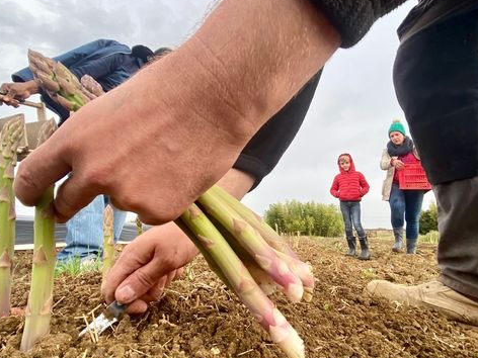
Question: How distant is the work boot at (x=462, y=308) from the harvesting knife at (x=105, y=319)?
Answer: 54.7 cm.

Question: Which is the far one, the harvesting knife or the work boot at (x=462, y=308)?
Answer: The work boot.

